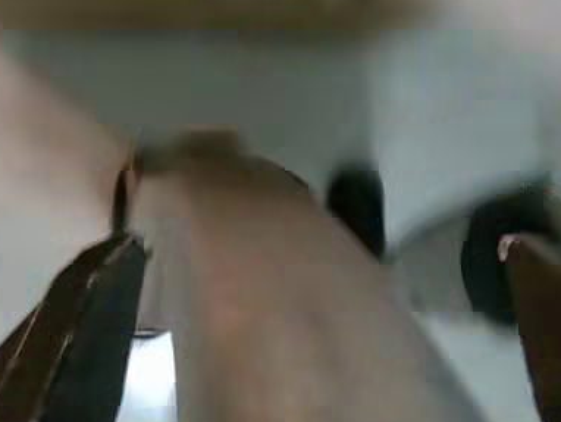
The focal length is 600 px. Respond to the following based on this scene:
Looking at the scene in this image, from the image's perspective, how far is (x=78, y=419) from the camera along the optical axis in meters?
0.080

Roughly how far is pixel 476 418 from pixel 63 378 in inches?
3.70

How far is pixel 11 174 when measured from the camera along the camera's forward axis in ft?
1.765

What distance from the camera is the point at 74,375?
79mm

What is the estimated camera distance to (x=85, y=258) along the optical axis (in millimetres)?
96

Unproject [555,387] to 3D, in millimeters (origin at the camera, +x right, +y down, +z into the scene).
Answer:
(43, 28, 93)

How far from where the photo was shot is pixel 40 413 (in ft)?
0.232

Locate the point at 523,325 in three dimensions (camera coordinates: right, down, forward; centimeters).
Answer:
(4.4, 2.1, 10.8)

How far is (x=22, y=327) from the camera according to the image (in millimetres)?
81

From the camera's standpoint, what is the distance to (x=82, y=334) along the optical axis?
0.082 m

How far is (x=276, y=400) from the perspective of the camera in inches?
4.89

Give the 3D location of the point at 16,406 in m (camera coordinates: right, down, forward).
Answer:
(-0.031, 0.023, 0.071)

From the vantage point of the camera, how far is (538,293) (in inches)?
4.01

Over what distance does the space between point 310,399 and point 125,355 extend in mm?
42
